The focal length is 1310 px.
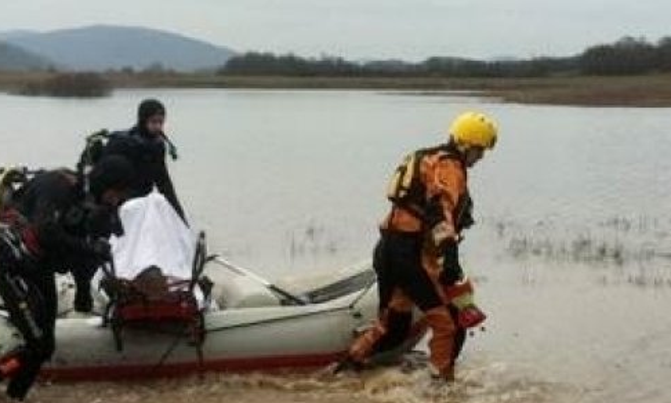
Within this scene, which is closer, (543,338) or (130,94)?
(543,338)

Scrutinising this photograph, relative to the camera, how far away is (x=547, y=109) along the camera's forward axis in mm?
56605

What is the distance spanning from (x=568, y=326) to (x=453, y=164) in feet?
10.0

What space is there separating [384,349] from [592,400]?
4.64 ft

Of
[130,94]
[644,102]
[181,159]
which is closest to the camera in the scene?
[181,159]

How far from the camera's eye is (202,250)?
8.71 meters

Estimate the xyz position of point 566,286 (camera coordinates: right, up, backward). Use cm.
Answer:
(227, -84, -1288)

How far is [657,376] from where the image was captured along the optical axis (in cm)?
904

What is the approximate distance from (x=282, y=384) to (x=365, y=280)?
156 cm

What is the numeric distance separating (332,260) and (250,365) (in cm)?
655

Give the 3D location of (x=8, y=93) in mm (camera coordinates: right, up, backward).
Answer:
(-18566, 6159, -74222)

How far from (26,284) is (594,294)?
21.2ft

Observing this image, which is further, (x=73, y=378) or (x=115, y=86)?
(x=115, y=86)

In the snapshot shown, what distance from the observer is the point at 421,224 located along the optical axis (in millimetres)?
8447

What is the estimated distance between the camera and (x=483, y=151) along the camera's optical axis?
8.64m

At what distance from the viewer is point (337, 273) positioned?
10.2 metres

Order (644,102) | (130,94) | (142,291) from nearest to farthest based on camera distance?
(142,291) < (644,102) < (130,94)

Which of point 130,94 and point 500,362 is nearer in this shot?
point 500,362

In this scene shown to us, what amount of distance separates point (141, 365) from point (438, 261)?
6.69 ft

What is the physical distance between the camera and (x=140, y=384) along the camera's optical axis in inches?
332

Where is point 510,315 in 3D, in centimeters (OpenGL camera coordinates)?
(152, -99, -1140)

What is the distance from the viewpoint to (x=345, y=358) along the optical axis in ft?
28.8

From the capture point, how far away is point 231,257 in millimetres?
15486
